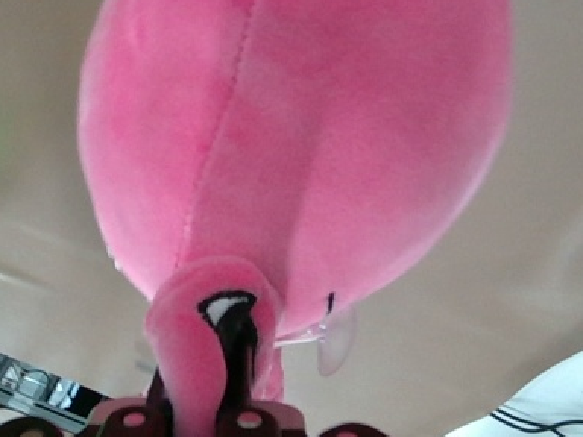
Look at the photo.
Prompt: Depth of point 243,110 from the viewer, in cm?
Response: I'd estimate 14.4 cm.

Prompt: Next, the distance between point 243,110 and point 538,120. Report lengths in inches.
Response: Around 17.1 in, point to point.

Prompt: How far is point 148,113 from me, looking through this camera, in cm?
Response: I'd say 14.8 cm.

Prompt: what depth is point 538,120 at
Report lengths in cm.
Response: The depth is 51.4 cm.

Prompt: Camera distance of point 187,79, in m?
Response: It's about 0.146 m away.

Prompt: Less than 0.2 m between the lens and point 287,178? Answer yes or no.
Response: Yes.

